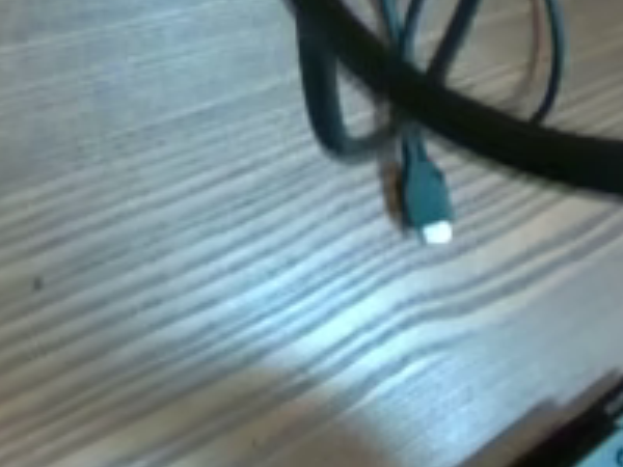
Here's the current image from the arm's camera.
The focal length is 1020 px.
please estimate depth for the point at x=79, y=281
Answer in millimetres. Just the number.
340
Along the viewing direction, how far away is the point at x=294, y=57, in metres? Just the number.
0.390
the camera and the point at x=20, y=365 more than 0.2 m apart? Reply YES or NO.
YES
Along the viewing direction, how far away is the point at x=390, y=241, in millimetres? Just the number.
444
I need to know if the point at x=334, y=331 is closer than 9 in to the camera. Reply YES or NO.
NO
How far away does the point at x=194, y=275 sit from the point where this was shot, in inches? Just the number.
14.7
